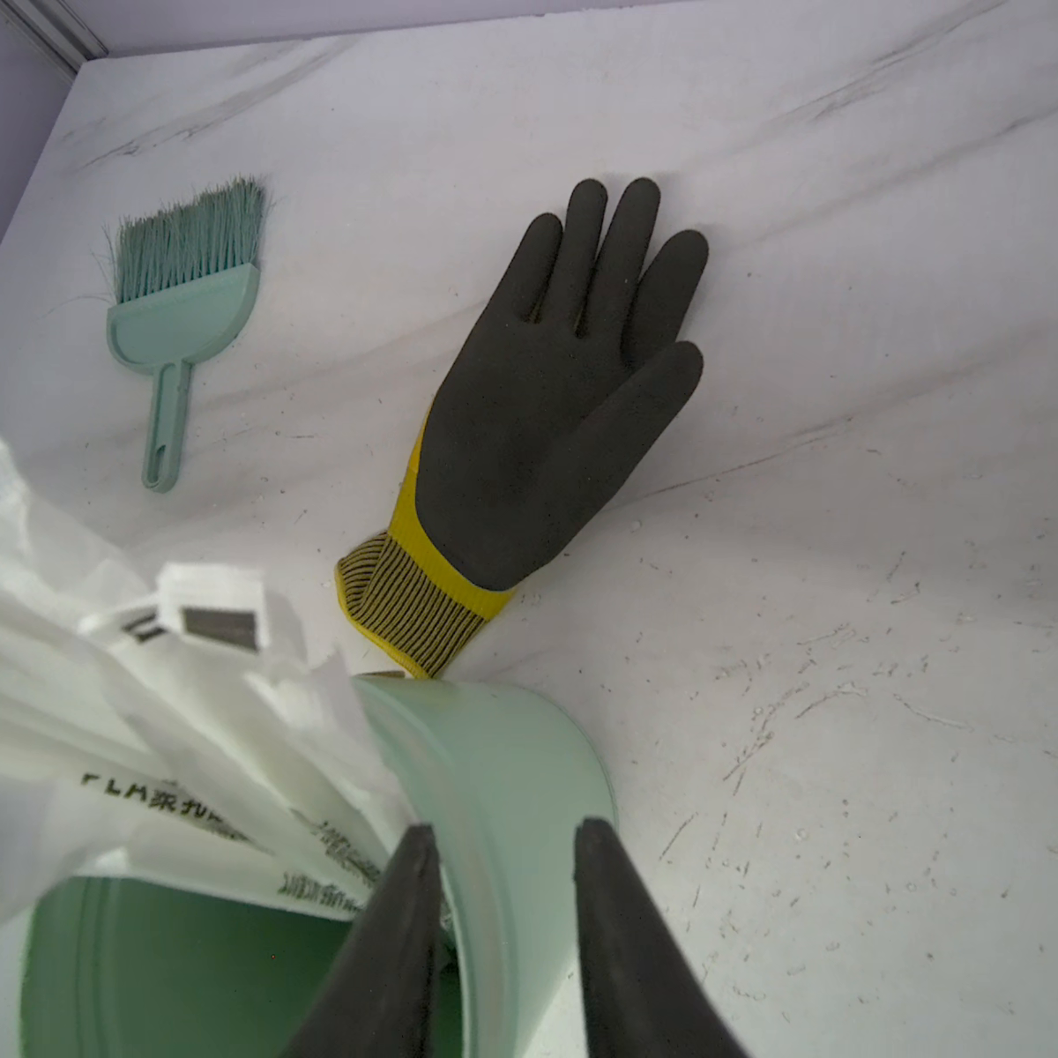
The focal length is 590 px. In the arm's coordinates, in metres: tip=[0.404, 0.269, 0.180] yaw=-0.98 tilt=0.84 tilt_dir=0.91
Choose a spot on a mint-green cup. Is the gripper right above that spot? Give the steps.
Mint-green cup: at (155, 972)
Spot straight below the gripper: (634, 783)
Gap right in the image ~ -0.100 m
Gap up in the image ~ -0.035 m
Image right, in the arm's axes = (cos(yaw), sin(yaw)) = (cos(-0.98), sin(-0.98)) = (0.557, -0.830)
Image up, in the arm's axes = (-sin(yaw), cos(yaw)) = (0.830, 0.557)
Move = gap right * image right + gap up * image up = -0.100 * (0.557, -0.830) + (-0.035) * (0.830, 0.557) = (-0.085, 0.064) m
Goal = tip + move = (0.404, 0.269) + (-0.085, 0.064) = (0.319, 0.333) m
Distance to move = sqrt((-0.085)**2 + 0.064**2) = 0.106 m
Lined up (within 0.02 m)? 0.106 >= 0.02, so no
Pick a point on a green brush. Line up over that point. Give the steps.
Green brush: at (185, 273)
Spot straight below the gripper: (634, 783)
Gap right in the image ~ -0.273 m
Gap up in the image ~ 0.283 m
Image right, in the arm's axes = (cos(yaw), sin(yaw)) = (cos(-0.98), sin(-0.98)) = (0.557, -0.830)
Image up, in the arm's axes = (-sin(yaw), cos(yaw)) = (0.830, 0.557)
Move = gap right * image right + gap up * image up = -0.273 * (0.557, -0.830) + 0.283 * (0.830, 0.557) = (0.083, 0.384) m
Goal = tip + move = (0.404, 0.269) + (0.083, 0.384) = (0.487, 0.653) m
Distance to move = sqrt(0.083**2 + 0.384**2) = 0.393 m
Already lined up (within 0.02 m)? 0.393 >= 0.02, so no
